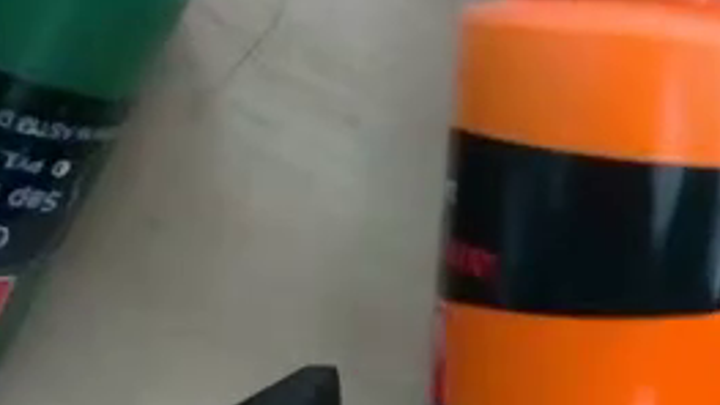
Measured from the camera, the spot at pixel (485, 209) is 0.082m away.
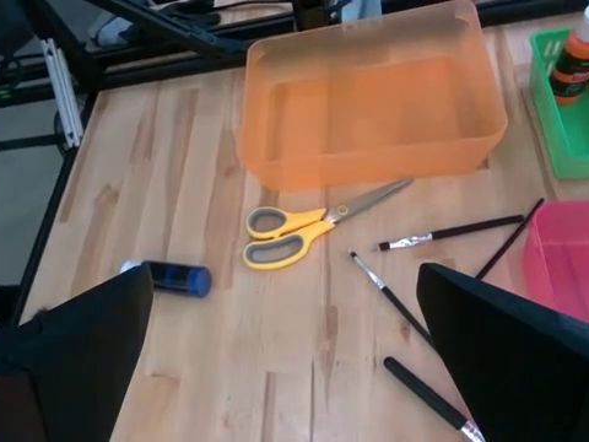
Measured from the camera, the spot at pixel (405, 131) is 0.467m away.
